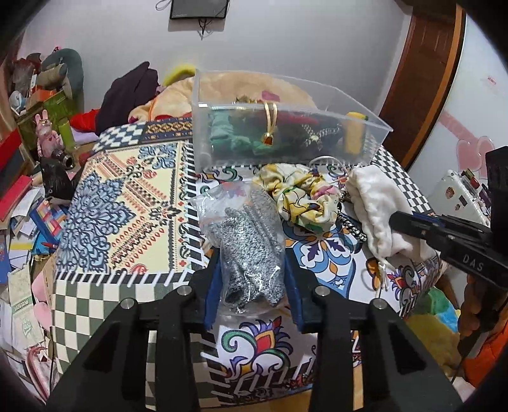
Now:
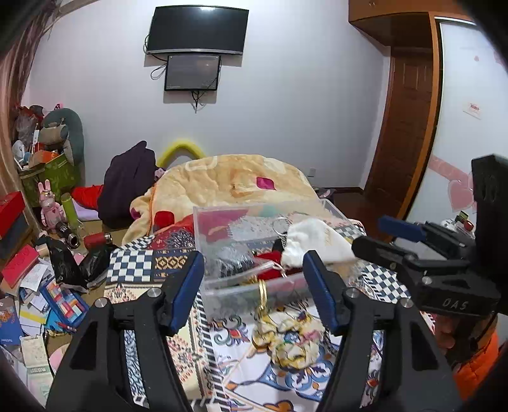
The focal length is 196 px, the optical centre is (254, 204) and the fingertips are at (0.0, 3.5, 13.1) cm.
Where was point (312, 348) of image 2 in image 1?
[331, 204]
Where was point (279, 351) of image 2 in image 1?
[288, 195]
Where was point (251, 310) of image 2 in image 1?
[250, 165]
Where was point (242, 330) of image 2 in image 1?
[237, 183]
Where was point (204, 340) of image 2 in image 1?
[188, 192]
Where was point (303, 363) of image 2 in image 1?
[321, 218]
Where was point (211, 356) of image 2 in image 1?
[192, 211]
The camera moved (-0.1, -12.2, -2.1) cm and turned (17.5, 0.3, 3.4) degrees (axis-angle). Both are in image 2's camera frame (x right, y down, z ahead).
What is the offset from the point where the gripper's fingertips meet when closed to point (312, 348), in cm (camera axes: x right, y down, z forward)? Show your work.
Match in image 1: (331, 204)
Lens distortion: too large to triangulate
Depth by eye ≈ 17.0 cm
Right of the camera ≈ 6.6 cm
Down from the camera ≈ 16.3 cm
Offset = (right, down, depth) - fingertips = (6.6, 16.3, 17.0) - (0.0, 3.5, 13.1) = (6.6, 12.8, 3.9) cm
If I closed now, would that point be between the fingertips? no
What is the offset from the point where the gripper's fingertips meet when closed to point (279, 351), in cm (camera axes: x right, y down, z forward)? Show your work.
Match in image 1: (288, 195)
Lens distortion: too large to triangulate
Depth by eye ≈ 16.8 cm
Right of the camera ≈ 2.7 cm
Down from the camera ≈ 16.1 cm
Offset = (right, down, depth) - fingertips = (2.7, 16.1, 16.8) - (0.0, 3.5, 13.1) = (2.7, 12.6, 3.7) cm
If I closed now, would that point be between the fingertips? no
